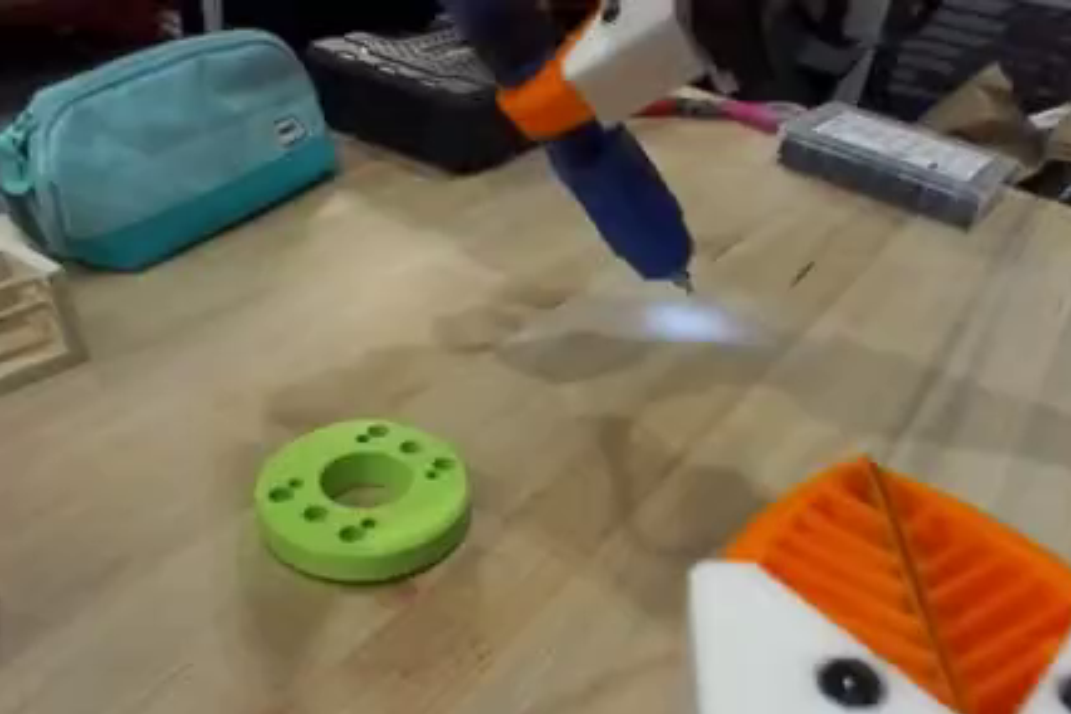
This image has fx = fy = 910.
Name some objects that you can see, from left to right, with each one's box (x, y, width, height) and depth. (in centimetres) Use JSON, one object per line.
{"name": "green round disc", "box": [254, 420, 216, 163], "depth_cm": 40.4}
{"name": "black case", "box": [307, 28, 223, 145], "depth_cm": 68.3}

